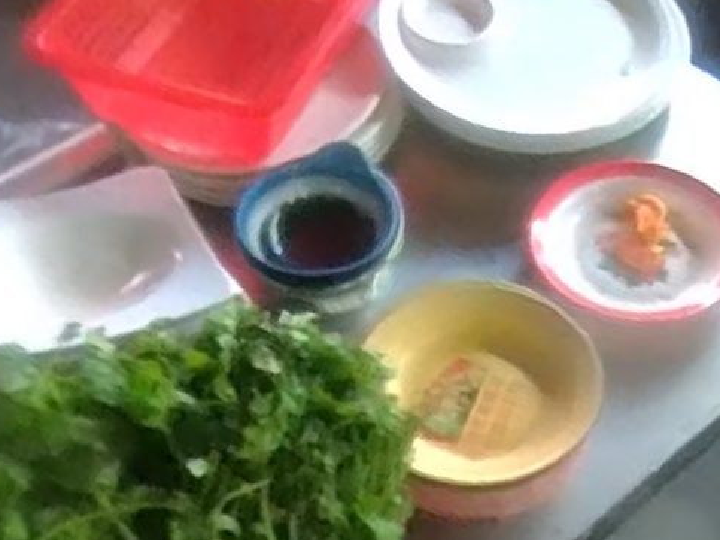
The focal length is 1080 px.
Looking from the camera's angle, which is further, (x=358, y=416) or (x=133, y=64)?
(x=133, y=64)

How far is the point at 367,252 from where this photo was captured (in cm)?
79.0

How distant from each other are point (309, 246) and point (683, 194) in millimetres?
294

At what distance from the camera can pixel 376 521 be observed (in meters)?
0.581

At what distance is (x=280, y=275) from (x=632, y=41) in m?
0.391

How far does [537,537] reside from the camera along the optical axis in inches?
27.27

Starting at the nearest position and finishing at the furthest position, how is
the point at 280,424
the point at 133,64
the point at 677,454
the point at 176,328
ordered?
the point at 280,424, the point at 176,328, the point at 677,454, the point at 133,64

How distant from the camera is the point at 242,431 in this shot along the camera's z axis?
1.966 feet

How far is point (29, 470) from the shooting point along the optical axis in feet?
1.968

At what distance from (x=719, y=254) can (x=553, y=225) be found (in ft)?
0.412

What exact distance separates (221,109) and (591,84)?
1.044 feet

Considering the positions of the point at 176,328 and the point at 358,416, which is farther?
the point at 176,328

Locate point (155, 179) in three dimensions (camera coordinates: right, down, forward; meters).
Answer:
(-0.149, -0.066, 0.792)

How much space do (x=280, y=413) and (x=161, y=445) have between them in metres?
0.069

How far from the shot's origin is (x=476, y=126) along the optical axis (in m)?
0.916

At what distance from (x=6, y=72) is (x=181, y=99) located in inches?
16.16

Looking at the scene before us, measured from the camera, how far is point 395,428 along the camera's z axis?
603 millimetres

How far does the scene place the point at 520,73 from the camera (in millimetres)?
936

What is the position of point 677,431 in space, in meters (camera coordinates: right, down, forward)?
(0.212, 0.108, 0.723)

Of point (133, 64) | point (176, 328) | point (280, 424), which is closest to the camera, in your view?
point (280, 424)

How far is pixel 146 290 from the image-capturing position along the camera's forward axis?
72.2cm

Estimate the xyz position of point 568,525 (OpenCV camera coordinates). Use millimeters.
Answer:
(133, 163, 694)
